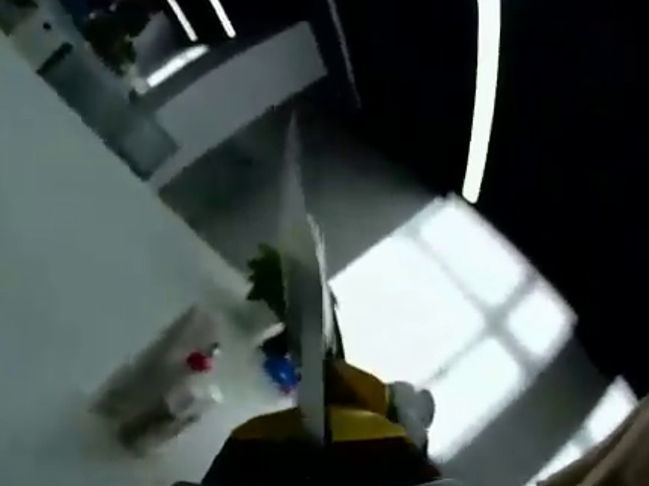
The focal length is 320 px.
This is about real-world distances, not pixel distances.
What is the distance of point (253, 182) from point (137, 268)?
2.647 meters

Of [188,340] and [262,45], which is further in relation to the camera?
[262,45]

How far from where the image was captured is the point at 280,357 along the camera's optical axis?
1.006m

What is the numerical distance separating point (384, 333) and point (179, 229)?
5.554 feet

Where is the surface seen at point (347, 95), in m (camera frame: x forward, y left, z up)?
(3.225, -0.263, 1.613)

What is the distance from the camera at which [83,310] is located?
1.106 ft

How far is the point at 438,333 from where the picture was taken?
2.220 metres

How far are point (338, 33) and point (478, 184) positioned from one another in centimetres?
174.1

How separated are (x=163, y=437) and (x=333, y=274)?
2322mm

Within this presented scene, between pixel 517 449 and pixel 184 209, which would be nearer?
pixel 517 449

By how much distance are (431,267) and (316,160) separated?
1537 millimetres

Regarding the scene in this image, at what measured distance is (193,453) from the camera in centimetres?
34.1

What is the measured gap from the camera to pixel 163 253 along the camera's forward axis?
81.3cm

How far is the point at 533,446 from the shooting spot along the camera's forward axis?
5.417 ft

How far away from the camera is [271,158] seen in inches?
127.90

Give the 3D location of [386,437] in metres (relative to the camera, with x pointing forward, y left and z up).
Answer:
(0.079, -0.019, -0.056)

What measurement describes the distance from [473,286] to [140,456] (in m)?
2.505

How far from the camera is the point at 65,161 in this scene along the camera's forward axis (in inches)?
20.77

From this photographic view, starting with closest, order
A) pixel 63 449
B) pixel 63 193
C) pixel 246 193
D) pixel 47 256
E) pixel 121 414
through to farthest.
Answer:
pixel 63 449 < pixel 121 414 < pixel 47 256 < pixel 63 193 < pixel 246 193

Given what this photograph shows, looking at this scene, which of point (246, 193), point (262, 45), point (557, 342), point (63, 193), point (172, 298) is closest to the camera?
point (63, 193)

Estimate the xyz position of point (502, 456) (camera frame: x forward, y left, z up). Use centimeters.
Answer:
(167.9, -134.7, -151.3)

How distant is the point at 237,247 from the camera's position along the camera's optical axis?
2850 millimetres

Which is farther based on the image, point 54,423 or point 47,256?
point 47,256
